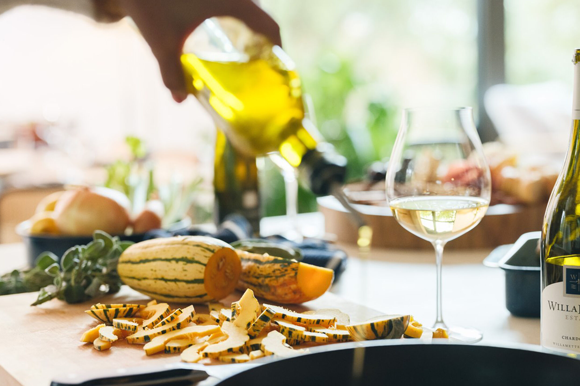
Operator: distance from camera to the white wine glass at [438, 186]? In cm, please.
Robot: 120.1 cm.
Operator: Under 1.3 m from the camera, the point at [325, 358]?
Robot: Yes.
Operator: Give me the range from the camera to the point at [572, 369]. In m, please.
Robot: 0.793 m.
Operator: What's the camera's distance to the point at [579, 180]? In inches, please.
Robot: 44.9 in.
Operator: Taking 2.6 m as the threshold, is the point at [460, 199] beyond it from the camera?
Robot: No.
